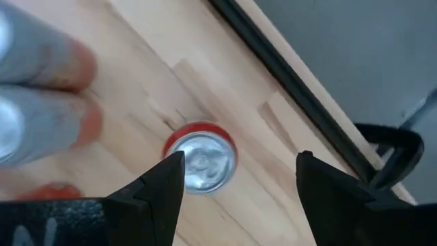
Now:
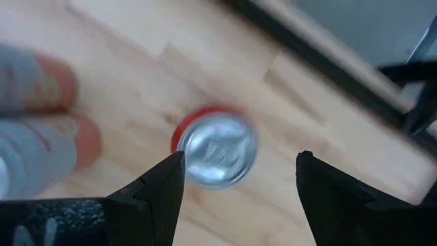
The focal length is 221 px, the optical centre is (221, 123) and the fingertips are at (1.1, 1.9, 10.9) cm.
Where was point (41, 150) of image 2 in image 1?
[52, 123]
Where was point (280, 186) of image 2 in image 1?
[247, 205]
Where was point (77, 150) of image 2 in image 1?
[79, 130]
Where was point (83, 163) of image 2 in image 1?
[80, 143]
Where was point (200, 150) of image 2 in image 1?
[187, 158]
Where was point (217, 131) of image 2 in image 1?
[205, 145]
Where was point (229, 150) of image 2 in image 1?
[211, 164]
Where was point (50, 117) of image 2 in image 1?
[64, 94]
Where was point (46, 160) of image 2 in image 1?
[54, 132]
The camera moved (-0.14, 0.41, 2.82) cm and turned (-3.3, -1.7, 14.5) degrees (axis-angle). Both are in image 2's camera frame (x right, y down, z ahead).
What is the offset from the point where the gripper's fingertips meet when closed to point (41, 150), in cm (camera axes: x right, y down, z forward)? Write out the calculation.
Match in image 1: (52, 123)
Lens distortion: small
With the camera's turn undone = (52, 123) rotated by (3.3, 1.7, -14.5) degrees = (66, 151)
Disparity in x = 66 - 41 = 25 px
Pixels from centre = 66 - 221 = -155 px
Depth = (focal length · move right - pixels from centre · move ahead) / disparity = (221 · (-0.14) - (-155) · 2.82) / 25 = (-30.94 - (-437.1)) / 25 = 406.16 / 25 = 16.2 cm
Right of the camera ≈ -13.4 cm
Down from the camera ≈ 2.0 cm
Offset = (right, down, depth) - fingertips = (-13.4, 2.0, 16.2) - (1.1, 1.9, 10.9) = (-14.5, 0.1, 5.3) cm
Is that point where the fingertips would close? no
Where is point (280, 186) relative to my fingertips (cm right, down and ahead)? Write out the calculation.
Match in image 1: (247, 205)
Lens distortion: small
With the camera's turn undone = (247, 205) rotated by (3.3, 1.7, -14.5) degrees = (271, 182)
Disparity in x = 271 - 280 = -9 px, too small to triangulate
Estimated depth ≈ 29.2 cm
Right of the camera = (x - centre x) · depth / focal length = (280 - 221) · 29.2 / 221 = 7.8 cm
Down from the camera = (y - centre y) · depth / focal length = (186 - 123) · 29.2 / 221 = 8.3 cm
Offset = (right, down, depth) - fingertips = (7.8, 8.3, 29.2) - (1.1, 1.9, 10.9) = (6.7, 6.4, 18.3) cm
Is that point where the fingertips would close? no
